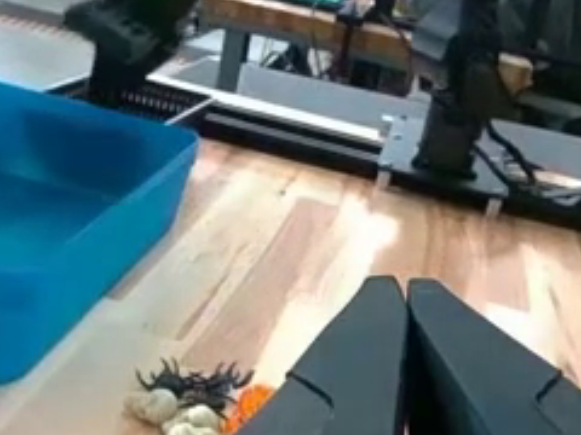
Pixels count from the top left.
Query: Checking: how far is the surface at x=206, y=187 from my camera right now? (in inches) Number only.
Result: 26.2
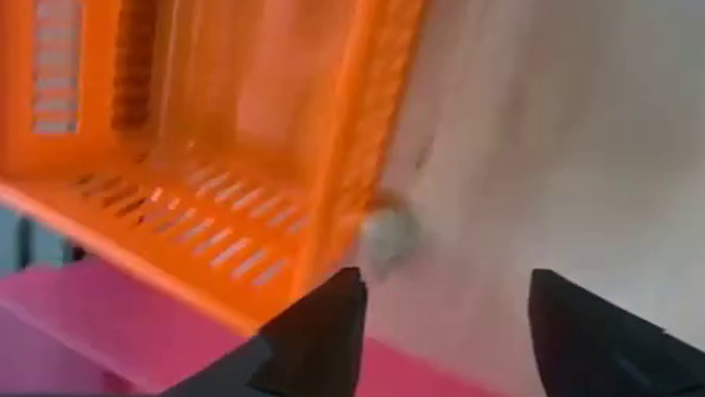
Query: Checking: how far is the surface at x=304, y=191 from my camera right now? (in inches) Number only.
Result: 6.6
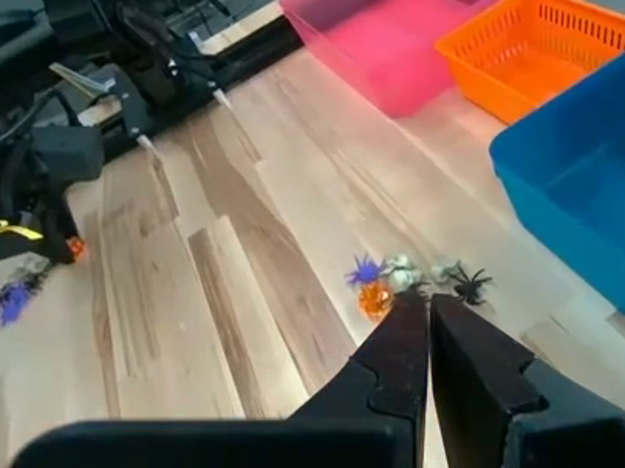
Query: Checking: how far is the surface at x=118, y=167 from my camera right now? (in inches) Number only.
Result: 25.3
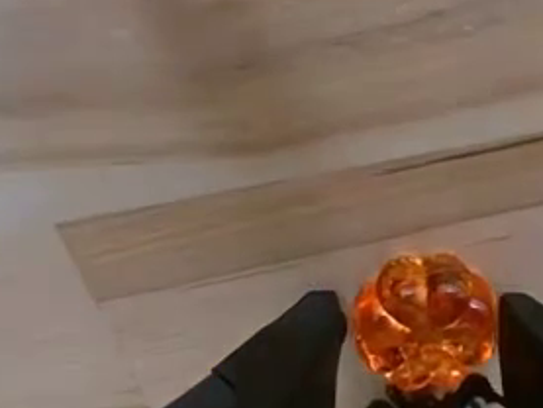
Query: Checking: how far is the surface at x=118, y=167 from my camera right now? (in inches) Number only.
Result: 3.7
